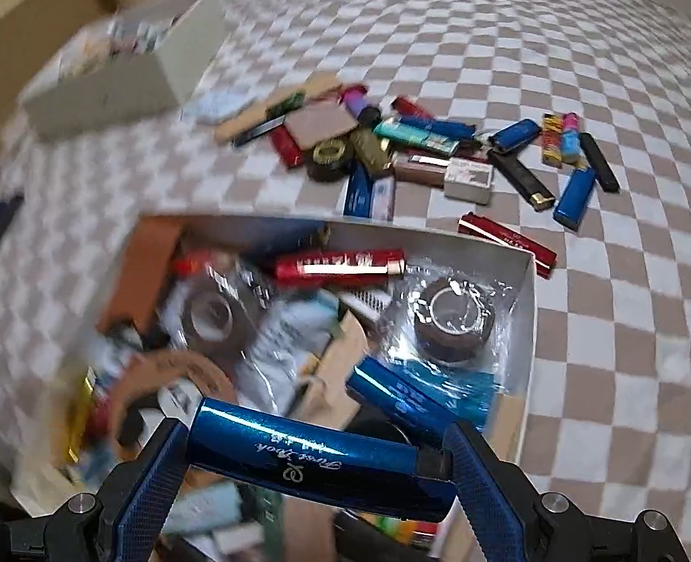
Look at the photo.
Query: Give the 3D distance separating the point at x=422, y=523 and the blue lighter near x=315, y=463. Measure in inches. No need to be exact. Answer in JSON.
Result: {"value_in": 5}
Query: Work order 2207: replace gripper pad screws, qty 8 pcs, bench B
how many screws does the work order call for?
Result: 8 pcs
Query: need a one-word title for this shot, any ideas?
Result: Clutter
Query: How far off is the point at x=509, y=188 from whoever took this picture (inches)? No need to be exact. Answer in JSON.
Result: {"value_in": 13}
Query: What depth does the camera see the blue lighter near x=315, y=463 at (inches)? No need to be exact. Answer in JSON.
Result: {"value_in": 4}
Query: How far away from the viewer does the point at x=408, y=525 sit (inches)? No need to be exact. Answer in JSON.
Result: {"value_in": 7}
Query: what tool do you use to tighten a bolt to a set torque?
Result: A torque wrench
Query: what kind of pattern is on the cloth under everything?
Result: Checkered, light and brownish-grey
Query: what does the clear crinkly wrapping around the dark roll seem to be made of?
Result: It looks like thin transparent plastic.
